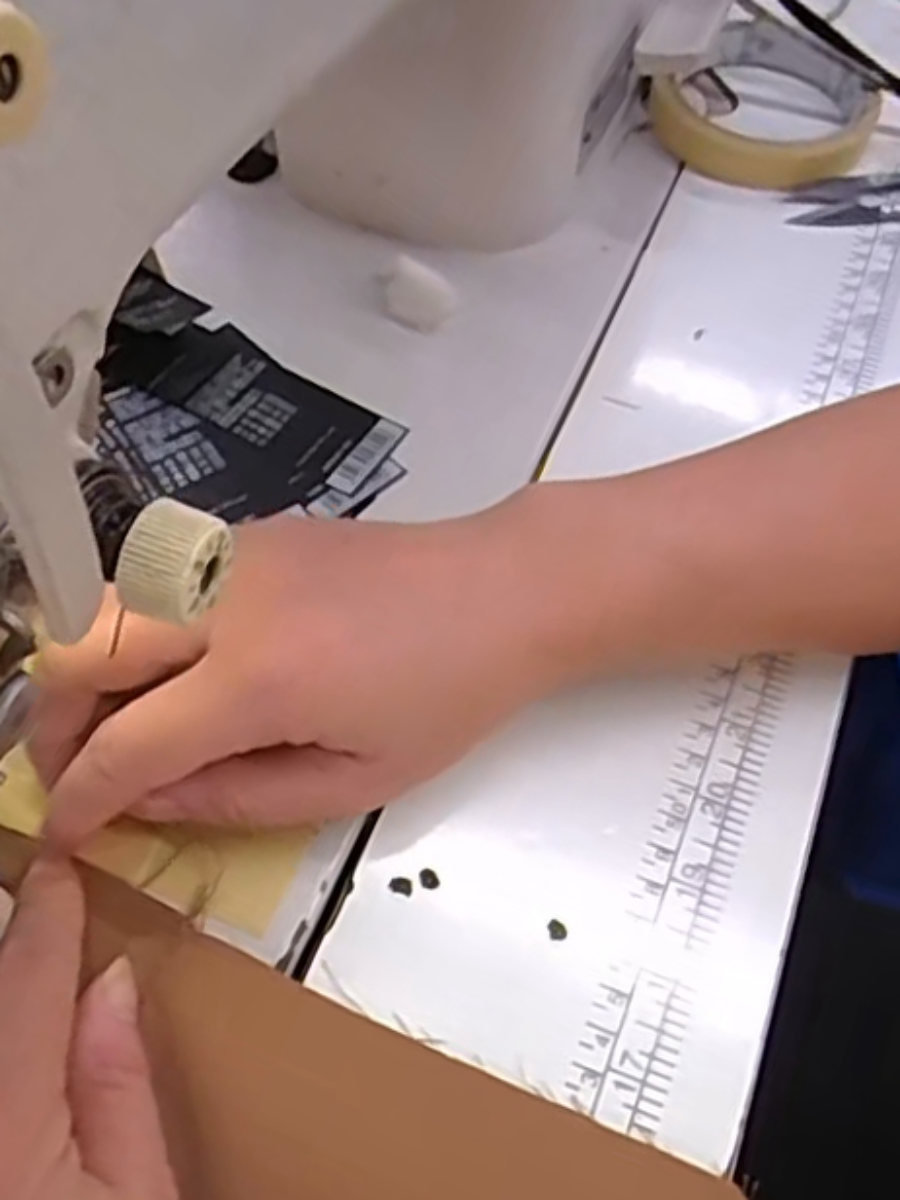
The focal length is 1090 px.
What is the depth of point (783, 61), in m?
0.434
